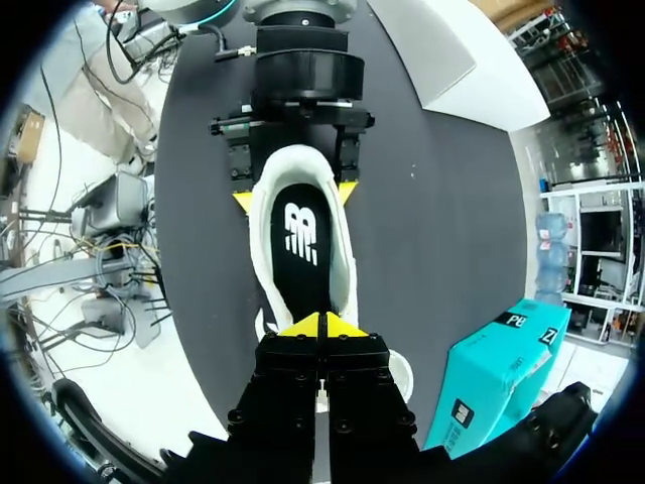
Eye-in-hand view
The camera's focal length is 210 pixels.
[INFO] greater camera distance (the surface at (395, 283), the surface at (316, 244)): the surface at (395, 283)
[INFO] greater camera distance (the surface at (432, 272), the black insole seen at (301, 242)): the surface at (432, 272)
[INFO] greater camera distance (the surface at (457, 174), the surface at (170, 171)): the surface at (457, 174)
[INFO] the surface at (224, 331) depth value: 228 millimeters
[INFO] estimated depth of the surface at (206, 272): 225 millimeters
